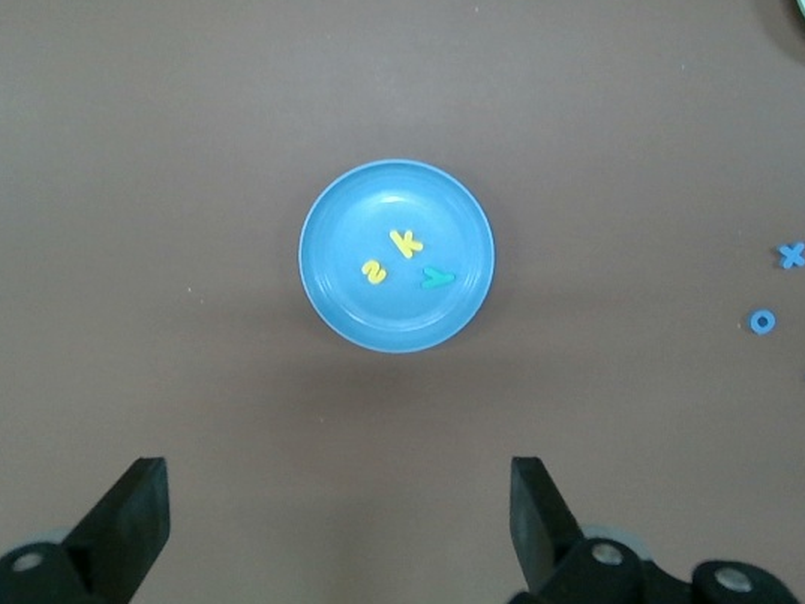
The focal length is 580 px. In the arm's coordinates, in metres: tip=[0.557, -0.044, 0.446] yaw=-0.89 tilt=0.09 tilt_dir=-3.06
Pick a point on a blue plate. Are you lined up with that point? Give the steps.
Blue plate: pixel (395, 237)
Where the gripper would land: (391, 239)
Offset right in the image ≈ 0.004 m
Offset up in the image ≈ 0.002 m
Image right, in the arm's axes = (cos(yaw), sin(yaw)) = (cos(-0.89), sin(-0.89)) = (0.629, -0.777)
Image up, in the arm's axes = (-sin(yaw), cos(yaw)) = (0.777, 0.629)
Move = offset right × image right + offset up × image up = 0.004 × (0.629, -0.777) + 0.002 × (0.777, 0.629) = (0.004, -0.002) m
Target = tip + move = (0.557, -0.044) + (0.004, -0.002) = (0.561, -0.046) m
Length of the move = √(0.004² + (-0.002)²) = 0.004 m
Lined up (within 0.02 m)? 0.004 < 0.02, so yes
